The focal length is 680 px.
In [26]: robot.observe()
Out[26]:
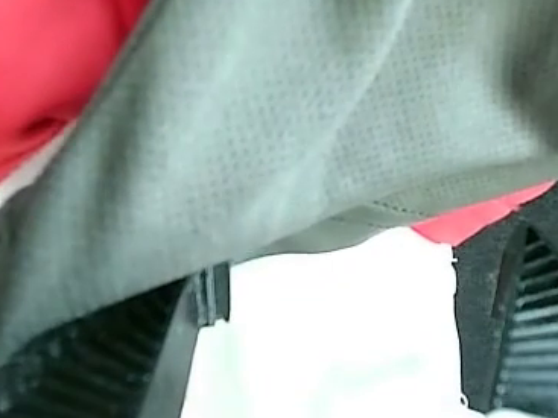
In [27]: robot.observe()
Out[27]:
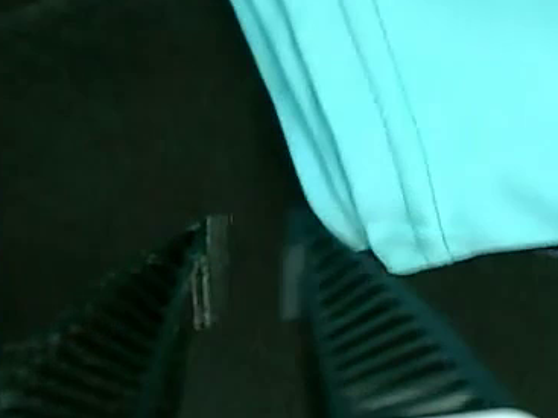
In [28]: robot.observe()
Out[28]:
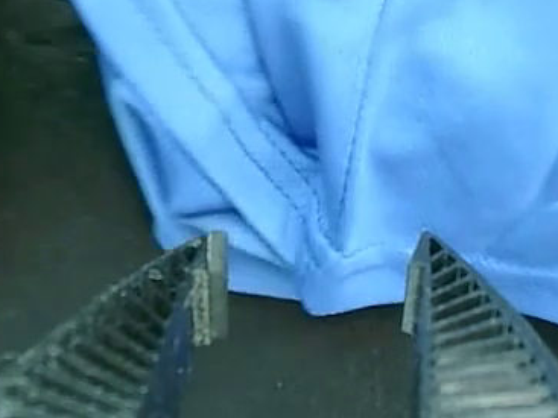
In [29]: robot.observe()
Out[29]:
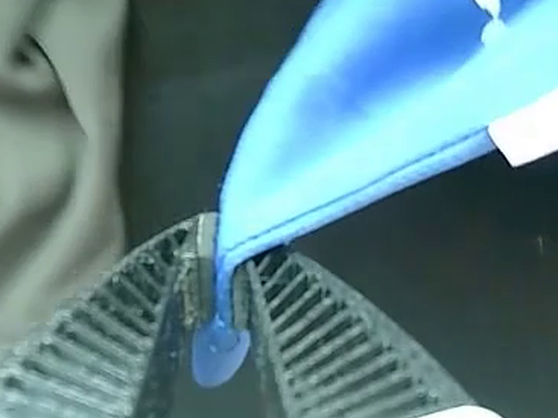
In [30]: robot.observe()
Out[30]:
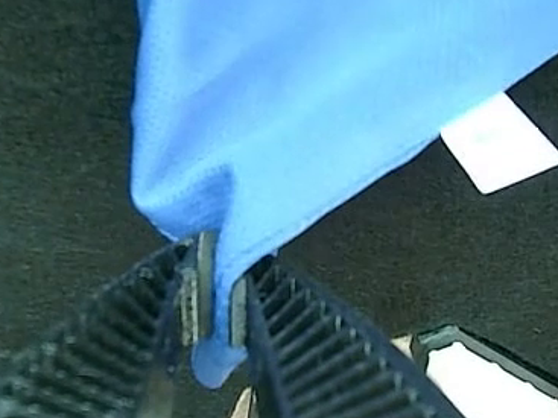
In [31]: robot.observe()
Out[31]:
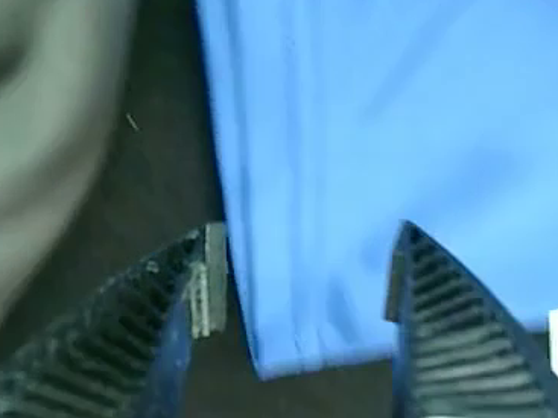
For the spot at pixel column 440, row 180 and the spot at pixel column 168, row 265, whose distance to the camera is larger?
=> I'd go with the spot at pixel column 440, row 180.
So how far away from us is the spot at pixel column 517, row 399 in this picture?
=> Looks like 90 mm.
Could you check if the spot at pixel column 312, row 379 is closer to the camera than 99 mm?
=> No.
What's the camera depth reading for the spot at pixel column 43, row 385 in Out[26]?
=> Depth: 89 mm.
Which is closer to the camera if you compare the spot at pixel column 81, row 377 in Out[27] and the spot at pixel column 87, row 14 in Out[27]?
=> The spot at pixel column 81, row 377 in Out[27] is the nearer one.
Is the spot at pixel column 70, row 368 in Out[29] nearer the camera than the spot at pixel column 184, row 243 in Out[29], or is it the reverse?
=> The spot at pixel column 70, row 368 in Out[29] sits closer.
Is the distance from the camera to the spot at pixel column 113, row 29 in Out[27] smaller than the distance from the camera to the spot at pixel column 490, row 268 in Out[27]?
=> Yes.
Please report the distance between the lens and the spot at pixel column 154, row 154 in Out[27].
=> Close to 176 mm.
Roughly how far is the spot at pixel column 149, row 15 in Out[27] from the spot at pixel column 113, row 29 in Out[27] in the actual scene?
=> Straight line: 10 mm.
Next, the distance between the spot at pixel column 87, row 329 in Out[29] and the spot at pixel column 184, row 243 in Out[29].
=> roughly 31 mm
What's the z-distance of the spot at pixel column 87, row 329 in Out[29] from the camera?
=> Depth: 101 mm.
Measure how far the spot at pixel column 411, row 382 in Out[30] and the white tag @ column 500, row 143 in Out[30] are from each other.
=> Roughly 111 mm.
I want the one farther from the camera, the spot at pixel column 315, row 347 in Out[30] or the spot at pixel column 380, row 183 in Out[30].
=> The spot at pixel column 380, row 183 in Out[30] is more distant.
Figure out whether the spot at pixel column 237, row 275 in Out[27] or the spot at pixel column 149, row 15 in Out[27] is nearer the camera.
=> The spot at pixel column 149, row 15 in Out[27] is closest.
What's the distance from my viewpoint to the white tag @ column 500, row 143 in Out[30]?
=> Its depth is about 186 mm.
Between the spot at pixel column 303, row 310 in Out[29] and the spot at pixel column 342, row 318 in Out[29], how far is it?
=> The distance is about 7 mm.
